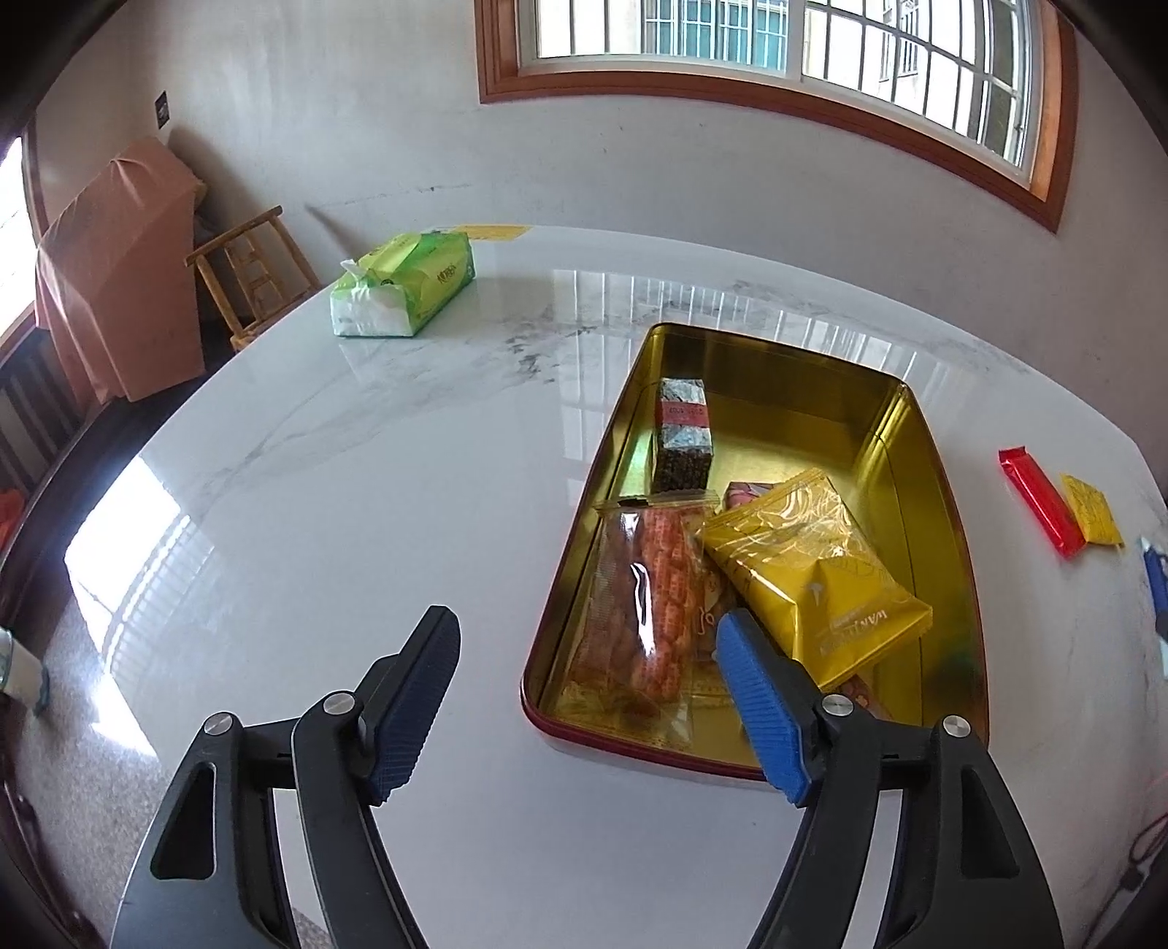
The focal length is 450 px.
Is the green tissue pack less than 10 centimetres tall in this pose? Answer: yep
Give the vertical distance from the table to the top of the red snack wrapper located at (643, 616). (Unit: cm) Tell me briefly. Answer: It reaches 5.1 centimetres.
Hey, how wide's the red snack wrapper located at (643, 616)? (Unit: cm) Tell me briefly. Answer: My estimate is 4.0 centimetres.
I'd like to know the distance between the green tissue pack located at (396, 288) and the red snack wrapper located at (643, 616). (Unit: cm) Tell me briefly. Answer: Around 33.5 centimetres.
